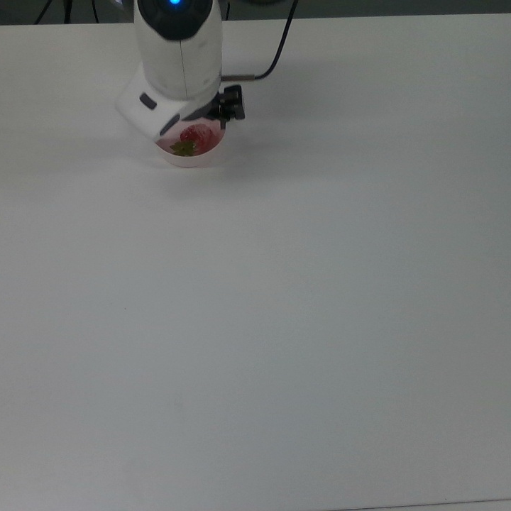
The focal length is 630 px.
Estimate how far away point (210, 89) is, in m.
0.704
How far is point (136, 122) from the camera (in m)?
0.712
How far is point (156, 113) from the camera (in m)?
0.705
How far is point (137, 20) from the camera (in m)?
0.588
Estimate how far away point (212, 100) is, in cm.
77.2
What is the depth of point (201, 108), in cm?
76.2
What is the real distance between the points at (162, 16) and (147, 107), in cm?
14.9
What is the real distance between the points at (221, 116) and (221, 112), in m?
0.019
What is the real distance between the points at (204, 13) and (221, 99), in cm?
24.3
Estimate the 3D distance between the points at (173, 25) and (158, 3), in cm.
2.3
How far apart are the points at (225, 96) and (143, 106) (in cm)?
14.5
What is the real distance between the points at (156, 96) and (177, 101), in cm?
2.5
